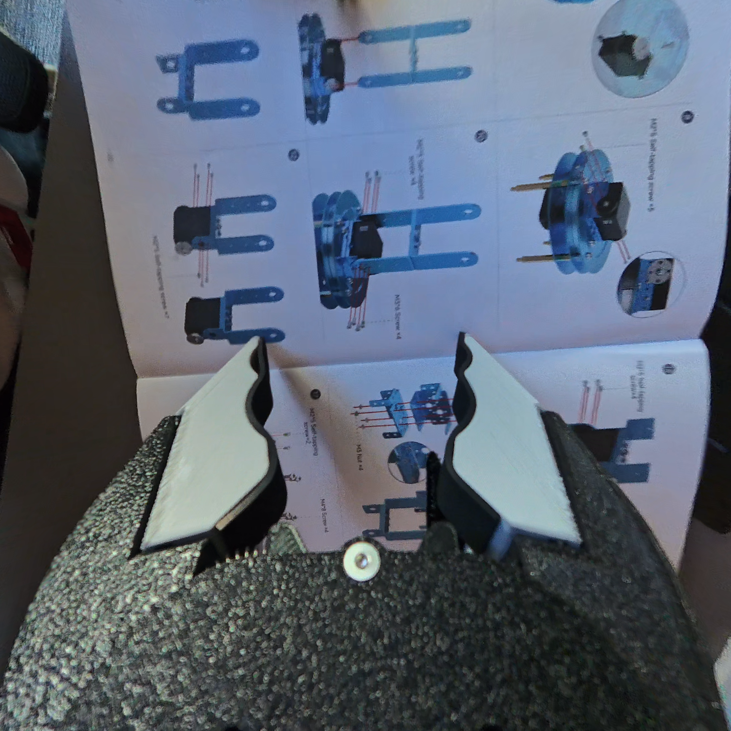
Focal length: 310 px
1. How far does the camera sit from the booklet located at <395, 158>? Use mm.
141
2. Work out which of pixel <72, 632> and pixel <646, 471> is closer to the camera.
pixel <72, 632>
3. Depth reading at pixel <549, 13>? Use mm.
129
